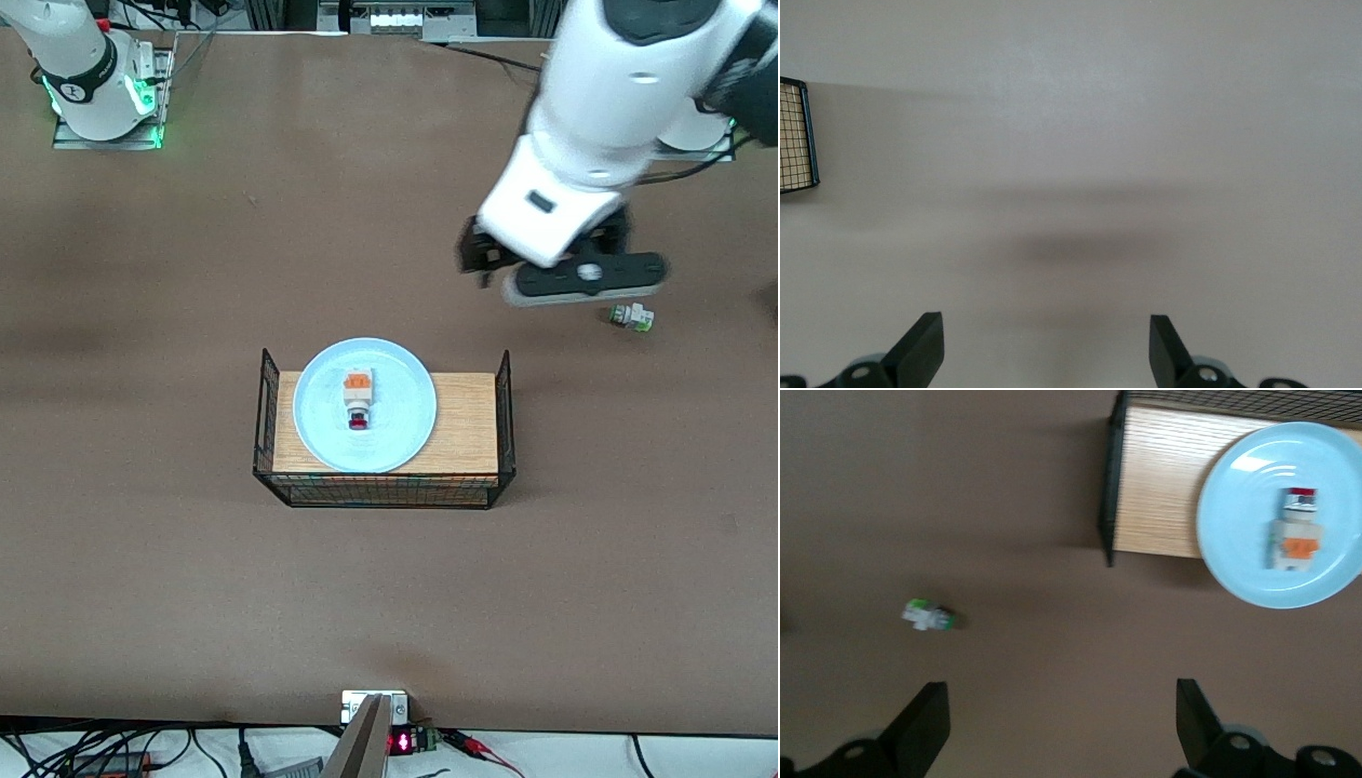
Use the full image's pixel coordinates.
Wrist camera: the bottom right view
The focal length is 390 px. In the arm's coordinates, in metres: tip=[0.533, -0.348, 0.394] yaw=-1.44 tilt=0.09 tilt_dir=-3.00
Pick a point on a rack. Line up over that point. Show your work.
Rack: at (1157, 479)
Where the gripper would land: (1081, 535)
Offset right in the picture ≈ 0.080 m
Offset up in the picture ≈ 0.082 m
Picture right, in the arm's axes = (cos(yaw), sin(yaw)) = (cos(-1.44), sin(-1.44)) = (0.130, -0.991)
Picture up, in the arm's axes = (-sin(yaw), cos(yaw)) = (0.991, 0.130)
Move = offset right × picture right + offset up × picture up = 0.080 × (0.130, -0.991) + 0.082 × (0.991, 0.130) = (0.092, -0.069) m
Goal = tip + move = (0.533, -0.348) + (0.092, -0.069) = (0.625, -0.417) m
Length of the move = √(0.092² + (-0.069)²) = 0.115 m
Lined up already (within 0.02 m)? 0.115 ≥ 0.02, so no
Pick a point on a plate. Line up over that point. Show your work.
Plate: at (1235, 514)
Where the gripper would land: (1081, 535)
Offset right in the picture ≈ 0.158 m
Offset up in the picture ≈ 0.046 m
Picture right, in the arm's axes = (cos(yaw), sin(yaw)) = (cos(-1.44), sin(-1.44)) = (0.130, -0.991)
Picture up, in the arm's axes = (-sin(yaw), cos(yaw)) = (0.991, 0.130)
Move = offset right × picture right + offset up × picture up = 0.158 × (0.130, -0.991) + 0.046 × (0.991, 0.130) = (0.066, -0.151) m
Goal = tip + move = (0.533, -0.348) + (0.066, -0.151) = (0.599, -0.499) m
Length of the move = √(0.066² + (-0.151)²) = 0.165 m
Lined up already (within 0.02 m)? 0.165 ≥ 0.02, so no
